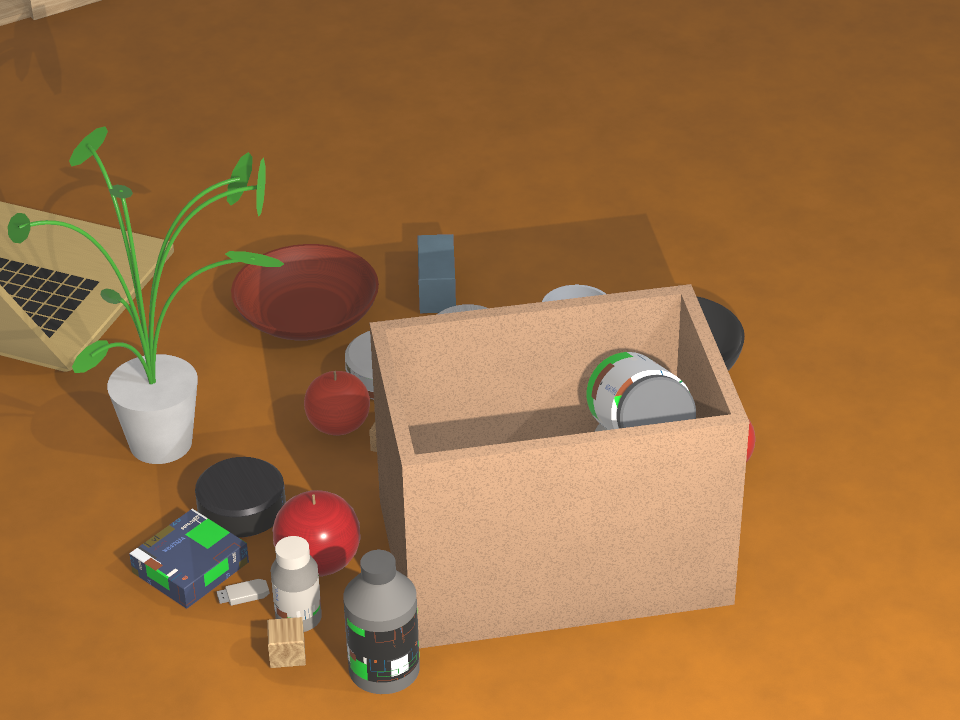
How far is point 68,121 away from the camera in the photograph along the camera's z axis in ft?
8.765

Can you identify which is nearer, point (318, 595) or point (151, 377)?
point (318, 595)

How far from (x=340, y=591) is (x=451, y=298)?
433 mm

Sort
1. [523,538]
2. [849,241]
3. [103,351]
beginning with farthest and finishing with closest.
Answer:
1. [849,241]
2. [103,351]
3. [523,538]

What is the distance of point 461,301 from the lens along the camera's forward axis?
2.378m

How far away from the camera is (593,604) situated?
1981 millimetres

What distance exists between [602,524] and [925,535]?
35.5 cm

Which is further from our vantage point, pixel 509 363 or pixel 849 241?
pixel 849 241

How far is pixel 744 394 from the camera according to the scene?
2249 mm

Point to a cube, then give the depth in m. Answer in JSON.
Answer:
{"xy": [286, 642], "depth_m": 1.942}

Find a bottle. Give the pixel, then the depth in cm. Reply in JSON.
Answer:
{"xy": [296, 582], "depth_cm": 195.6}

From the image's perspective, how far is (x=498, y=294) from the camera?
2387 mm

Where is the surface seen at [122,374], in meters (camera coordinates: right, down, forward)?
(-0.352, 0.014, 2.162)

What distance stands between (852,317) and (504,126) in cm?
53.2

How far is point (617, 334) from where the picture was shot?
2.036 m

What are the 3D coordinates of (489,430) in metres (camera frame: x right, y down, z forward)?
(0.009, 0.067, 2.081)

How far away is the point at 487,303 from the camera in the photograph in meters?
2.375

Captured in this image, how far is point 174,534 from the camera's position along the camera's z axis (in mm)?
2059

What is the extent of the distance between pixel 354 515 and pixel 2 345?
0.482m
